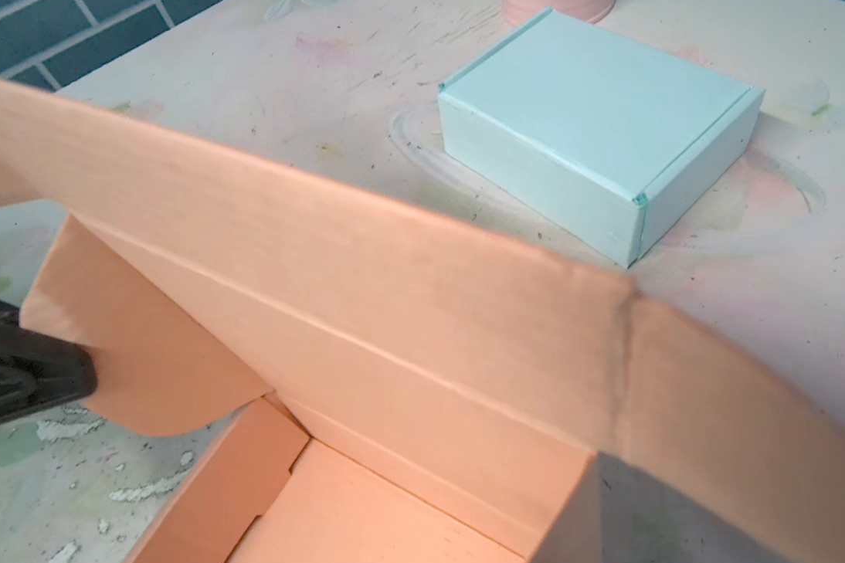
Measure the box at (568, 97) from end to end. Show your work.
Real span ≈ 15.6 cm
Opposite edges: (492, 48), (707, 188)
Span in the image = √((707 - 492)² + (188 - 48)²) = 257 px
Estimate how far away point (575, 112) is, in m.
0.288
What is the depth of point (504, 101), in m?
0.301
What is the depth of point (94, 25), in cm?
52.5
